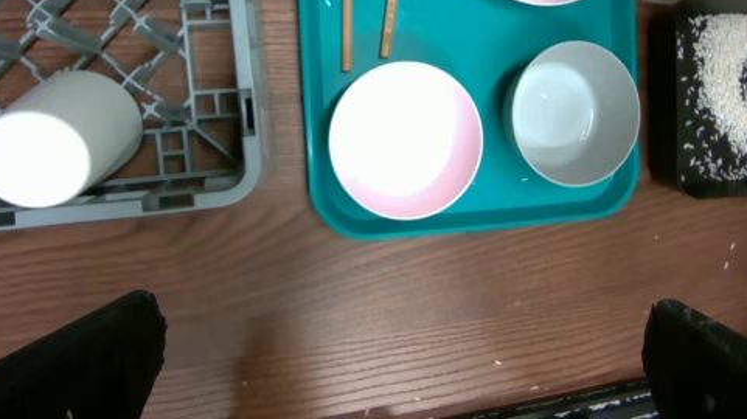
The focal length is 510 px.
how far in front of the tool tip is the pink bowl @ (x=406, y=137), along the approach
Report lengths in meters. about 0.301 meters
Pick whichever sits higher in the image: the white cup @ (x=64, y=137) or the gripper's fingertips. the white cup @ (x=64, y=137)
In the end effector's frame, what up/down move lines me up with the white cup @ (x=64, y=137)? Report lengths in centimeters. down 4.6 centimeters
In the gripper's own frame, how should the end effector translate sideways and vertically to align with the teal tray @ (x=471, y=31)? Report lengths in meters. right 0.057 meters, down 0.037 meters
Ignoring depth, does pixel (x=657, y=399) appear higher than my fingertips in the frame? no
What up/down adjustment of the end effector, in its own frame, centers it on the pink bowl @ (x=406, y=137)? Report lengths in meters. down 0.107 meters
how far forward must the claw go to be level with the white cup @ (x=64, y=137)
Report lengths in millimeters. about 173 millimeters
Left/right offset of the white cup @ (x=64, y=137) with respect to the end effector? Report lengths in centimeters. left 18.5 centimeters
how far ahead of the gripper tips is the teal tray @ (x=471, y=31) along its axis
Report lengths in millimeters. about 367 millimeters
